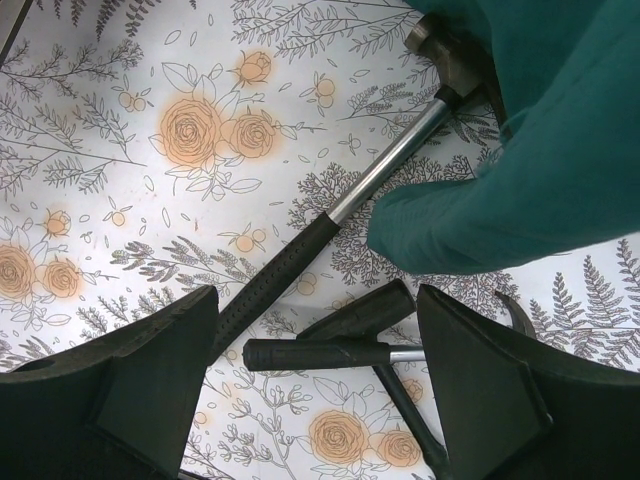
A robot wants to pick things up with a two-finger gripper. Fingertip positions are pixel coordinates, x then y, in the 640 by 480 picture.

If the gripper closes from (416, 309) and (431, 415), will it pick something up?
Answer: No

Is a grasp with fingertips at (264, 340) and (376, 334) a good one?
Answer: No

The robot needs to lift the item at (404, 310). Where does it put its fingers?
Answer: [[331, 285], [339, 371]]

